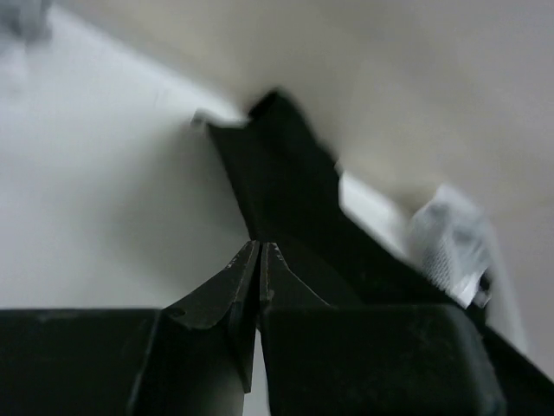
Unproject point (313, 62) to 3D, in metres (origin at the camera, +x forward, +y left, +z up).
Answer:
(0.537, -0.069, 0.240)

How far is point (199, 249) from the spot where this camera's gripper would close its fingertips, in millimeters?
335

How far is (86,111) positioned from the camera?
0.45 m

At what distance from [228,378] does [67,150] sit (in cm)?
44.1

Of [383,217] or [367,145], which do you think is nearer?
[367,145]

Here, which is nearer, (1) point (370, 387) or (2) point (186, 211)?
(1) point (370, 387)

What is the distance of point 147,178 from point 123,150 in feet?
0.17

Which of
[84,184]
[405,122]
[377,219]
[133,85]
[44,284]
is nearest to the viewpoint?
[44,284]

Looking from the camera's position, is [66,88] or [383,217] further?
[383,217]

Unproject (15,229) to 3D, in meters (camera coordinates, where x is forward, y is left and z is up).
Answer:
(0.348, 0.267, -0.017)

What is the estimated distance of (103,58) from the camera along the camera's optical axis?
1.632 feet

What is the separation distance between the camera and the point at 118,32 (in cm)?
52.9

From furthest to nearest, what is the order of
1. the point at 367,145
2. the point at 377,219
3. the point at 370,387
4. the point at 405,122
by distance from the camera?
1. the point at 377,219
2. the point at 367,145
3. the point at 405,122
4. the point at 370,387

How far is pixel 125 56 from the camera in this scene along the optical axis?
0.52m

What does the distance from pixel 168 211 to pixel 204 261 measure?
8.5 cm

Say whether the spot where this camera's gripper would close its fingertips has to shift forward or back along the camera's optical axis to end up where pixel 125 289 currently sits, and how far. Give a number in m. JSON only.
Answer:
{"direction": "forward", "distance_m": 0.241}

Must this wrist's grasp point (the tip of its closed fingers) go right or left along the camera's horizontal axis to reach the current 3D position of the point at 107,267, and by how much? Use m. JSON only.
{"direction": "left", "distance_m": 0.184}

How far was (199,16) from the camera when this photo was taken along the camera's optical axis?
19.35 inches

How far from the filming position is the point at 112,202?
0.42 metres

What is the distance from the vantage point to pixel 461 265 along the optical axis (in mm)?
746

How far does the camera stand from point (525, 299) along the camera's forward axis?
2.515ft

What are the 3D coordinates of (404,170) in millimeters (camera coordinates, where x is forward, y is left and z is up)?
(740, -295, 94)

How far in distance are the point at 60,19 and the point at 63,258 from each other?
35.6cm

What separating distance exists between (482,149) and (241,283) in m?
0.72

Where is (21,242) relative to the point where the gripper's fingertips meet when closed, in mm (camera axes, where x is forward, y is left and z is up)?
(198, 255, -14)

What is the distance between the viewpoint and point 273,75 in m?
0.57

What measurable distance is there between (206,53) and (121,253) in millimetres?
346
